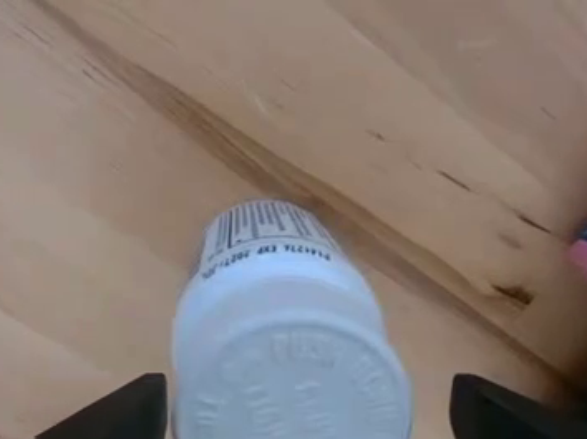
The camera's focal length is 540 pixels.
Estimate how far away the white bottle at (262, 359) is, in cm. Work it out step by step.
Real span ≈ 4.0 cm
Endpoints: (173, 359), (397, 359)
Span in the image = 397 - 173 = 224 px
Distance = focal length × real span / span in the image = 540 × 4.0 / 224 = 9.6 cm
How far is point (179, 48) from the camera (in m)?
0.158
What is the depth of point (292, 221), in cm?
14.5
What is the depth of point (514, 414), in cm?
8.5
